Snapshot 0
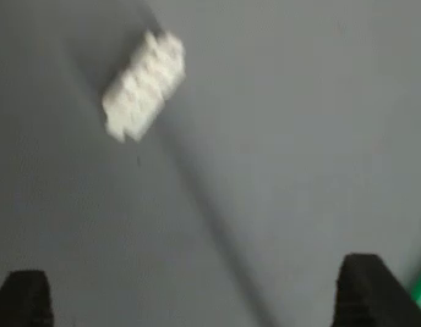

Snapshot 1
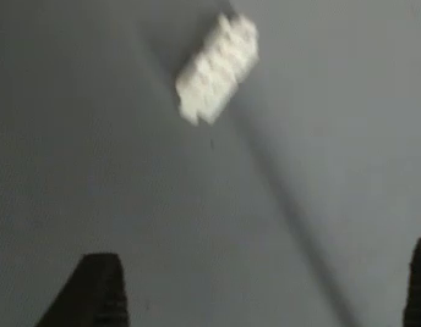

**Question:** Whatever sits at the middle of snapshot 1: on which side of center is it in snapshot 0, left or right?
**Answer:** left

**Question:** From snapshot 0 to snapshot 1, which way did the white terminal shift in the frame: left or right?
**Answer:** right

